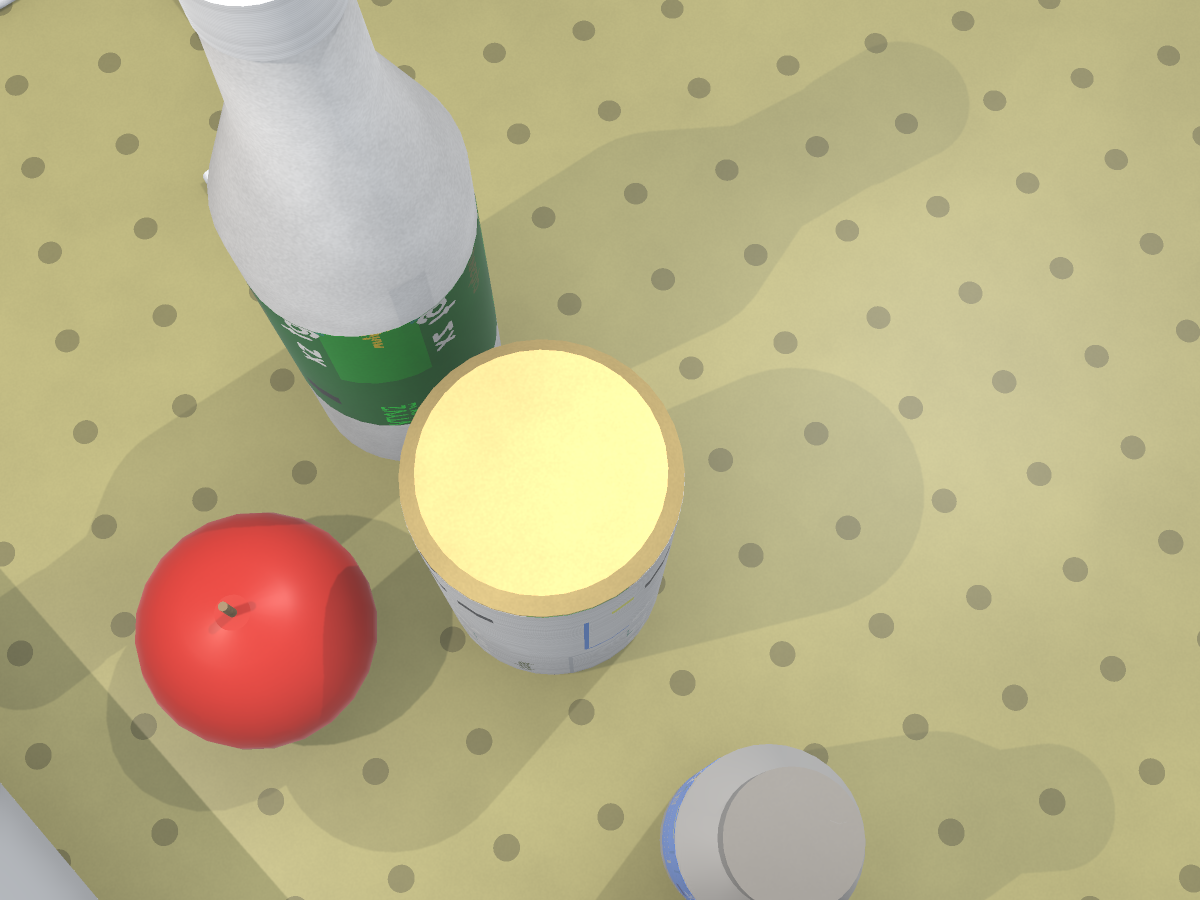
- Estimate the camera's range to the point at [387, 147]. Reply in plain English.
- The image puts the point at [387, 147] at a depth of 29.3 centimetres.
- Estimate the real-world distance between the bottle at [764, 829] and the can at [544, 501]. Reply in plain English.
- The bottle at [764, 829] and the can at [544, 501] are 8.6 centimetres apart.
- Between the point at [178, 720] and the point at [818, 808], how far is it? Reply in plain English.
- The distance separating the point at [818, 808] and the point at [178, 720] is roughly 18.3 centimetres.
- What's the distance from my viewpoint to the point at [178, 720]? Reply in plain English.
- The point at [178, 720] is at a depth of 38.9 centimetres.
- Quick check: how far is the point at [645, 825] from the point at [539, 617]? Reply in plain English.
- The direct distance between the point at [645, 825] and the point at [539, 617] works out to 12.8 centimetres.
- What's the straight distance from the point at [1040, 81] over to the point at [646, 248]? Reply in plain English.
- Measured in 3D, the distance from the point at [1040, 81] to the point at [646, 248] is 14.9 centimetres.
